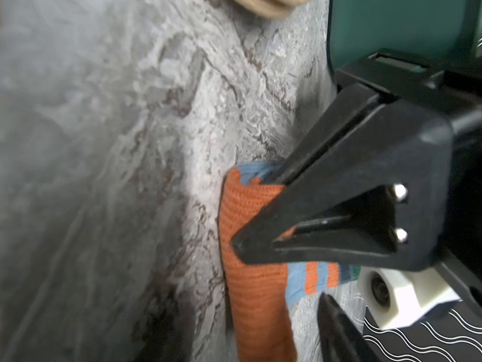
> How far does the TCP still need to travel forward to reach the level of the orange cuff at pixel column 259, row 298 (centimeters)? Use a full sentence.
Projected onto the approach axis, the distance from the fingertips to the orange cuff at pixel column 259, row 298 comes to 0.9cm.
